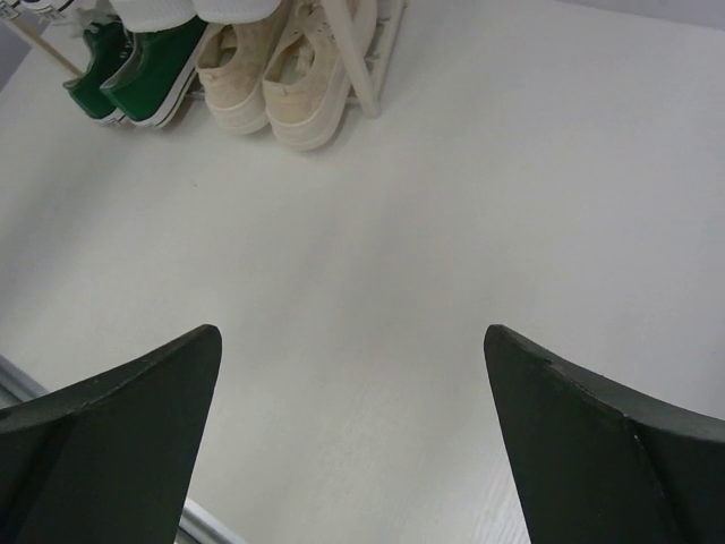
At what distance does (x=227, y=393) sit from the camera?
0.485 m

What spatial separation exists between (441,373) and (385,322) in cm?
7.7

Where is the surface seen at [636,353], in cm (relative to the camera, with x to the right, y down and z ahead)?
(25.1, 7.1, 40.3)

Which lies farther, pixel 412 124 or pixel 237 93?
pixel 412 124

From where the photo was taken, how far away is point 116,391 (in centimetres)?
8.8

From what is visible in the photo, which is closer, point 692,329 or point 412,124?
point 692,329

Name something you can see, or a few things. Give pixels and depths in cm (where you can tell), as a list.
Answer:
- green sneakers (136, 62): 54.9 cm
- shelf panel (363, 58)

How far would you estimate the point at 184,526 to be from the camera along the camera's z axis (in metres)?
0.454

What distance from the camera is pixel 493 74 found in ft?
1.719

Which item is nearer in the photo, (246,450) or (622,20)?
(246,450)

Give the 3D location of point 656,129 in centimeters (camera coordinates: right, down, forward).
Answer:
(30.7, -15.3, 45.9)

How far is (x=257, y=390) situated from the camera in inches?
18.82

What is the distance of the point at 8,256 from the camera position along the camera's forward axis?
2.042 ft

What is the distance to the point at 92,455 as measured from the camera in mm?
78

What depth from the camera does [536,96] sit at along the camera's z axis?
502mm

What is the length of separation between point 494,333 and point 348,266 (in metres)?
0.354

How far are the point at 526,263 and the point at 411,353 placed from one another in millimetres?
148

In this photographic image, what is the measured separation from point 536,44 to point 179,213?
0.486m
